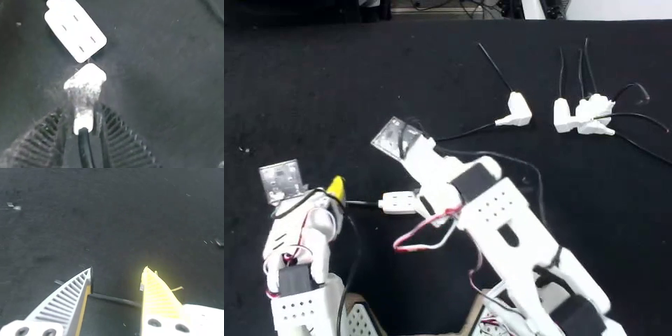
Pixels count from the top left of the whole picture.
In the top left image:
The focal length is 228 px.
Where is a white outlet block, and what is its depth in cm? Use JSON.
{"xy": [74, 28], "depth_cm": 18.7}
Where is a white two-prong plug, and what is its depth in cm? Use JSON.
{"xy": [84, 88], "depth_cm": 11.5}
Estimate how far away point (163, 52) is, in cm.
20.7
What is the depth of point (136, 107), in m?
0.215
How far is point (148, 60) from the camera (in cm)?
20.7
